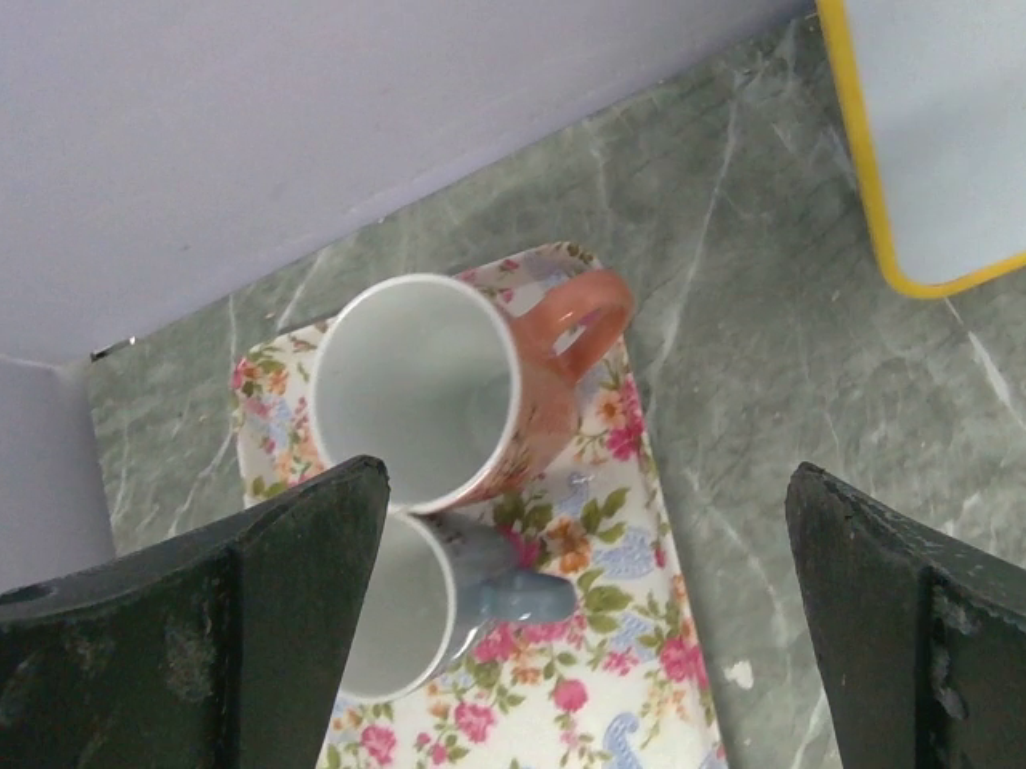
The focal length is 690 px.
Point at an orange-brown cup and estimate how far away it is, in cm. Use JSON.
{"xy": [444, 380], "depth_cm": 29.1}
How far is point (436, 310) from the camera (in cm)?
25.3
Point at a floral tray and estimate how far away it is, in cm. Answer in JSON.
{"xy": [581, 692], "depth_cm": 30.9}
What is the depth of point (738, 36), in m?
0.33
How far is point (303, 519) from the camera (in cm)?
11.1
